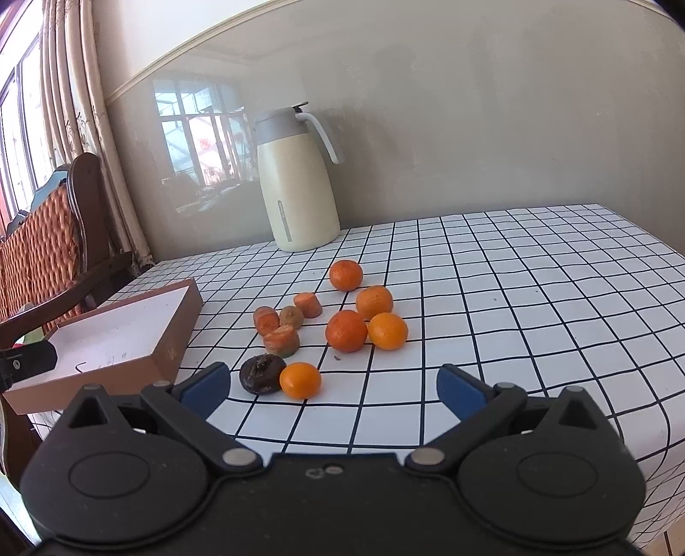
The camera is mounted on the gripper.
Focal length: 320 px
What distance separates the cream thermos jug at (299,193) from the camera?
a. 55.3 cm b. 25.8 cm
a.

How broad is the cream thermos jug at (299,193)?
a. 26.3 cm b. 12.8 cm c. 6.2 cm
b.

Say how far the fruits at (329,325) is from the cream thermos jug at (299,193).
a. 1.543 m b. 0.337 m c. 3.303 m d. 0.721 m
b.

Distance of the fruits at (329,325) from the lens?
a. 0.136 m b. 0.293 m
b.

